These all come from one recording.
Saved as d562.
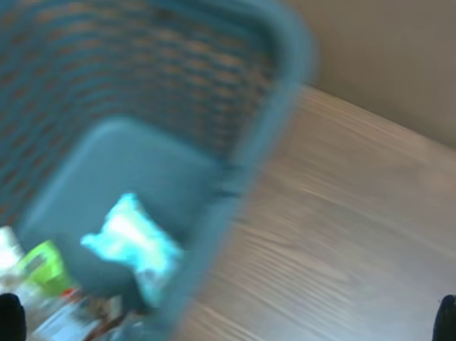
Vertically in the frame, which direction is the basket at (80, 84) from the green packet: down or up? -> up
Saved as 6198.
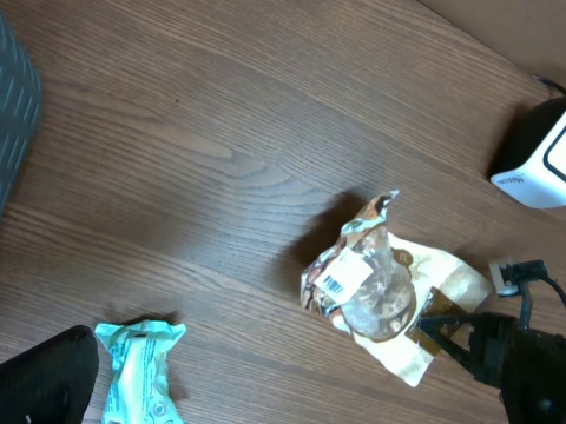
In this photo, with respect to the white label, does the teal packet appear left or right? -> left
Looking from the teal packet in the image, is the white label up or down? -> up
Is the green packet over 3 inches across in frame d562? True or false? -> false
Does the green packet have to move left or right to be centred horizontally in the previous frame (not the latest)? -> right
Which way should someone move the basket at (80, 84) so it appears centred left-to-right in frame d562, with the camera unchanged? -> right
